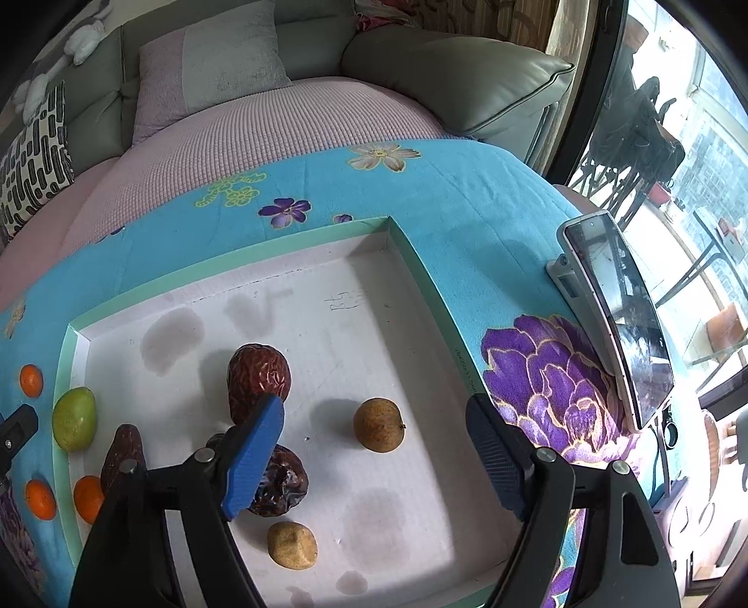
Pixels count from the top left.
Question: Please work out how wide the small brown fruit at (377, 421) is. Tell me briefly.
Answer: Something like 0.024 m.

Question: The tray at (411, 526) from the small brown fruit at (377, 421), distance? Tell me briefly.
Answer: 0.062 m or so.

